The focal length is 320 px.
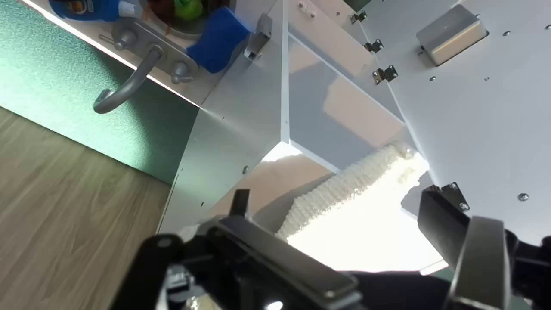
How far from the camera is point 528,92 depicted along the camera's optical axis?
397 mm

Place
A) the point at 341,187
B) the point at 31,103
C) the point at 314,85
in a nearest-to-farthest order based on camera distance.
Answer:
1. the point at 341,187
2. the point at 314,85
3. the point at 31,103

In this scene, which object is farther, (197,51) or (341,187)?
(197,51)

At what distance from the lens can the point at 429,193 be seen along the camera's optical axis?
0.16 metres

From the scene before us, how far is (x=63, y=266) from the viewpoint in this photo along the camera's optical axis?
67.1 centimetres

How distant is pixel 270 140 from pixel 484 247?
0.564 feet

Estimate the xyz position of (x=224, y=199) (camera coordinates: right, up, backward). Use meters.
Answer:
(-0.047, -0.038, -0.280)

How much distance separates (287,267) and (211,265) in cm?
3.6

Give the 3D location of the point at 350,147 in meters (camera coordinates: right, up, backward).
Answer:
(0.119, 0.016, -0.514)

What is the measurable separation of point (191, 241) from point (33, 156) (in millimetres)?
851

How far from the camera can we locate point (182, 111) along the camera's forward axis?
2.564ft

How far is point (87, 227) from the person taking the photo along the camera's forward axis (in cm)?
74.0

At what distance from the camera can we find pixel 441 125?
1.534 ft

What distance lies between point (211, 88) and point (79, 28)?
23.9 cm

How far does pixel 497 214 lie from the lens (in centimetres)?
34.7

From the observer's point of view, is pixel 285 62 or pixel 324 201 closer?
pixel 324 201

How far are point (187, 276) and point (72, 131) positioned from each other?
34.17 inches

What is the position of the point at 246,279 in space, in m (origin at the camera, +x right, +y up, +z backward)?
(-0.009, -0.036, -0.094)

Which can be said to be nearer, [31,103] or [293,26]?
[293,26]

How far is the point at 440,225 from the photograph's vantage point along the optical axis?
0.475 feet

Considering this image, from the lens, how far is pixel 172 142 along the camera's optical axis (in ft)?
2.72

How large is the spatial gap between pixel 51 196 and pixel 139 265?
808 mm

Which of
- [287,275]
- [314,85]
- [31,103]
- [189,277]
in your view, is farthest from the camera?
[31,103]
